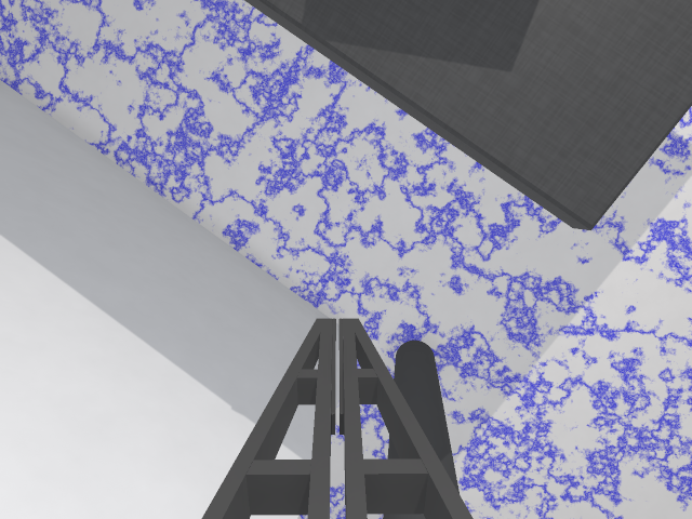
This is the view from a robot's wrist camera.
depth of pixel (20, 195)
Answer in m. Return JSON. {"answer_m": 0.681}
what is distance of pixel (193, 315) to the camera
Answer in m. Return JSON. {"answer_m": 0.686}
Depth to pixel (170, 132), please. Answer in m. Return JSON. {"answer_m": 1.075}
